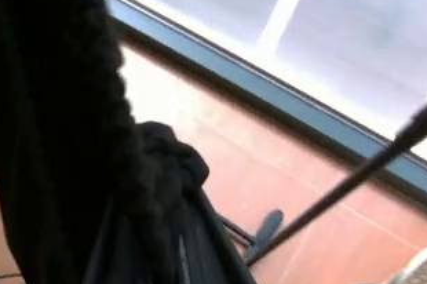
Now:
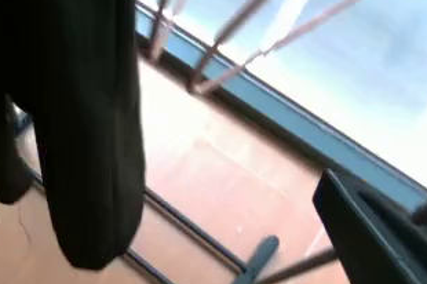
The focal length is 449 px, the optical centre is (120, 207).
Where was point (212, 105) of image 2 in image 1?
[212, 93]
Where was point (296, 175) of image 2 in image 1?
[294, 152]
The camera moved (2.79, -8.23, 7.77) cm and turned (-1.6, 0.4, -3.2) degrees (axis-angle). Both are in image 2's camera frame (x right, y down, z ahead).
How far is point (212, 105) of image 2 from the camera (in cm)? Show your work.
Match in image 1: (212, 93)
Lens distortion: small
Corrected for the turn = (212, 93) rotated by (1.6, -0.4, 3.2) degrees = (216, 85)
Parallax in y = 85 - 105 = -20 px
Pixels from centre = 85 - 207 = -122 px
Depth = (focal length × move down - pixels from centre × move ahead) / parallax = (449 × (-8.23) - (-122) × 7.77) / (-20) = (-3695.27 - (-947.94)) / (-20) = -2747.33 / (-20) = 137.4 cm
